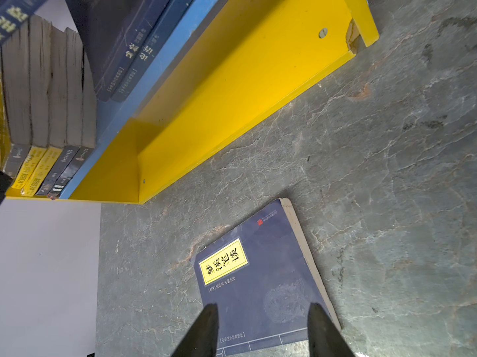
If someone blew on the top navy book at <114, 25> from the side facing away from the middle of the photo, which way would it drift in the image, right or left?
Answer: right
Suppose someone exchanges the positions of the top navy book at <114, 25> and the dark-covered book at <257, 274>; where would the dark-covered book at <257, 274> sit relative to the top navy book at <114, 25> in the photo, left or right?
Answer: left
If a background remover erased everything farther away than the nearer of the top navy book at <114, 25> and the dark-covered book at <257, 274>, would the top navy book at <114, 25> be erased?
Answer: no
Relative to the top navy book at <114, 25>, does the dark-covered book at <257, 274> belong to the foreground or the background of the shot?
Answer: the background
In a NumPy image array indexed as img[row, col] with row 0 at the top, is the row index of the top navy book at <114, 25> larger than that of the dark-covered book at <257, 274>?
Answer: no
